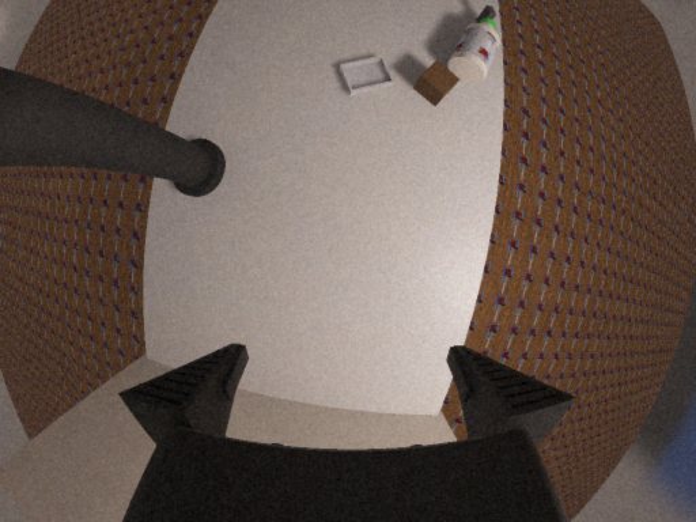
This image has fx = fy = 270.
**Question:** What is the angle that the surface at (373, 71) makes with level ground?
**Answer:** 0 deg

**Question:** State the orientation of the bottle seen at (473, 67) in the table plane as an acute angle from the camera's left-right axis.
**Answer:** 62 deg

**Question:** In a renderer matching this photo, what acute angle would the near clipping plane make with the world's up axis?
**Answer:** 83 deg

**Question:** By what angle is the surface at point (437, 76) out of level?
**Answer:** 1 deg

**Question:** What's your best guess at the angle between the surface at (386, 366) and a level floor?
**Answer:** 0 deg

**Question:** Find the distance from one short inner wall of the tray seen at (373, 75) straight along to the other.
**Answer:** 2.5 inches

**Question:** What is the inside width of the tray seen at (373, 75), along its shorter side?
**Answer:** 1.8 inches

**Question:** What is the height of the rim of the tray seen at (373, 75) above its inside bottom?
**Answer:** 0.4 inches

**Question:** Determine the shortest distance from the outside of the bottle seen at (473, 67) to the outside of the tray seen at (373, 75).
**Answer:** 3.8 inches

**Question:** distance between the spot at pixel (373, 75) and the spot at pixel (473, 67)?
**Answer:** 6.2 inches

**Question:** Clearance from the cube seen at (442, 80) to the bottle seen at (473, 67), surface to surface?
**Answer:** 1.0 inches

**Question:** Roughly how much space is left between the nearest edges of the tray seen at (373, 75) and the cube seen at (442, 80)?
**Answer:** 1.2 inches

